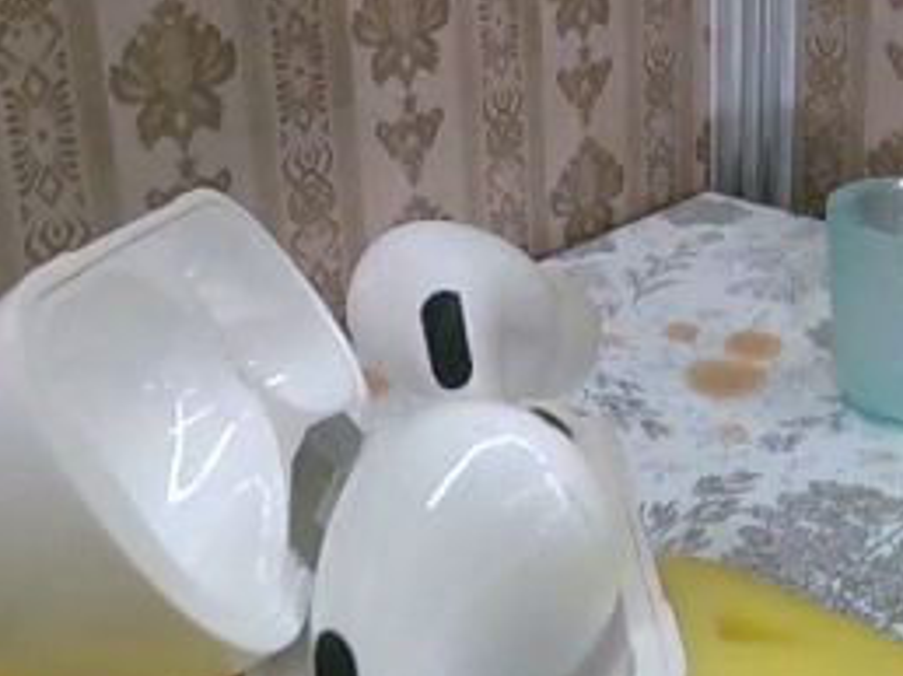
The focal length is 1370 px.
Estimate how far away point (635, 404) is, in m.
0.65
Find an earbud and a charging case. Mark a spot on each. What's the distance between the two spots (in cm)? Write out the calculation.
Earbud: at (470, 555), depth ~ 6.4 cm
Charging case: at (99, 450), depth ~ 5.9 cm
Difference in the image plane ~ 1.7 cm
Depth difference = 6.4 - 5.9 = 0.5 cm
Straight-line distance = sqrt(difference in the image plane**2 + depth difference**2) = sqrt(1.7**2 + 0.5**2) = 1.8 cm
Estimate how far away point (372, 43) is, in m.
0.72
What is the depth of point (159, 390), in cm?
6.6
